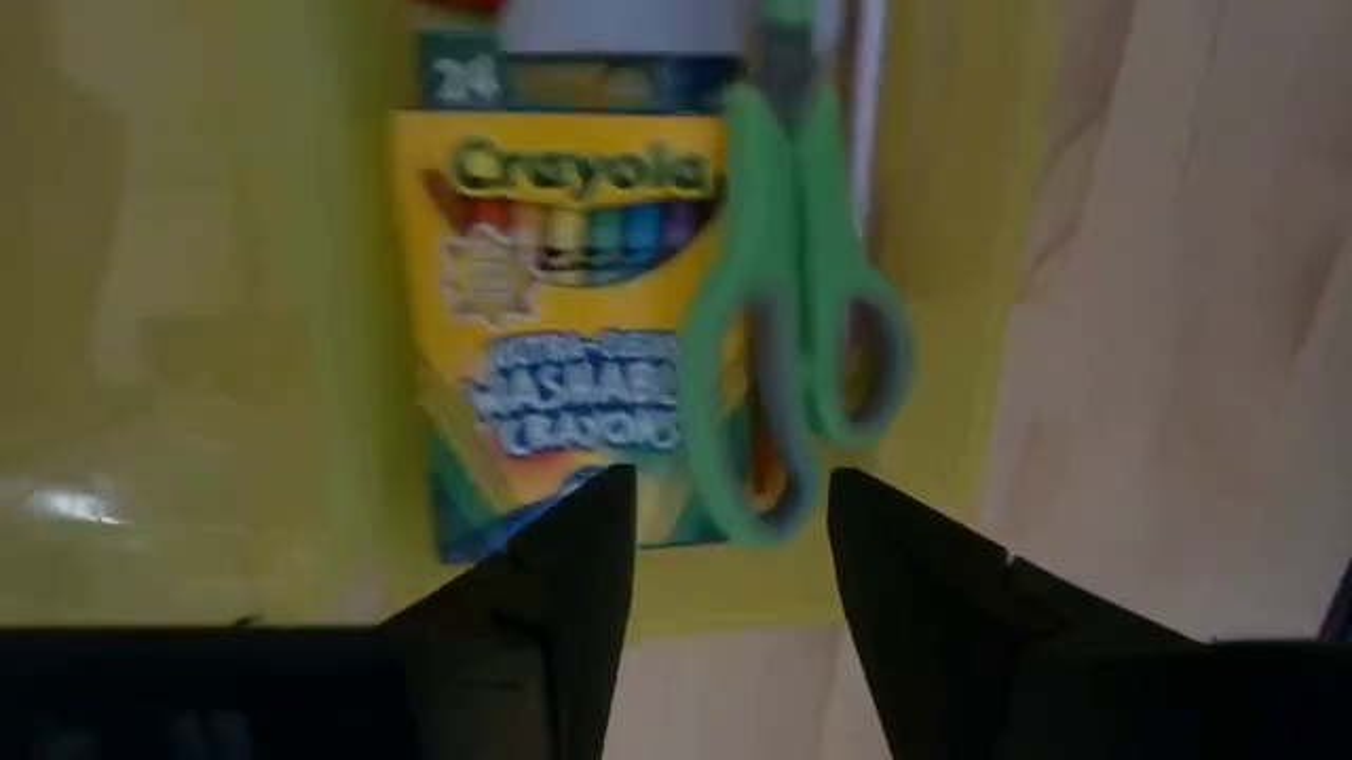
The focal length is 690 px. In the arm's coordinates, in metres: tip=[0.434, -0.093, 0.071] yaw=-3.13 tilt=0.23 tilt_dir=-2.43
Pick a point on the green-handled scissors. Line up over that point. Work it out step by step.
Green-handled scissors: pixel (793, 362)
Where the gripper would land: (690, 429)
Gap right in the image: about 0.024 m
Gap up in the image: about 0.015 m
Image right, in the arm's axes = (cos(yaw), sin(yaw)) = (cos(-3.13), sin(-3.13)) = (-1.000, -0.012)
Image up, in the arm's axes = (-sin(yaw), cos(yaw)) = (0.012, -1.000)
Move = gap right * image right + gap up * image up = 0.024 * (-1.000, -0.012) + 0.015 * (0.012, -1.000) = (-0.024, -0.015) m
New position = tip + move = (0.434, -0.093) + (-0.024, -0.015) = (0.410, -0.108) m
Distance to move = sqrt((-0.024)^2 + (-0.015)^2) = 0.028 m
Lined up before moving (within 0.02 m)? 0.028 >= 0.02, so no
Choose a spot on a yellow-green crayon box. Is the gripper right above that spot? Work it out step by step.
Yellow-green crayon box: pixel (562, 317)
Where the gripper would land: (690, 429)
Gap right in the image: about -0.028 m
Gap up in the image: about 0.026 m
Image right, in the arm's axes = (cos(yaw), sin(yaw)) = (cos(-3.13), sin(-3.13)) = (-1.000, -0.012)
Image up, in the arm's axes = (-sin(yaw), cos(yaw)) = (0.012, -1.000)
Move = gap right * image right + gap up * image up = -0.028 * (-1.000, -0.012) + 0.026 * (0.012, -1.000) = (0.028, -0.026) m
New position = tip + move = (0.434, -0.093) + (0.028, -0.026) = (0.462, -0.119) m
Distance to move = sqrt(0.028^2 + (-0.026)^2) = 0.038 m
Lined up (within 0.02 m)? 0.038 >= 0.02, so no
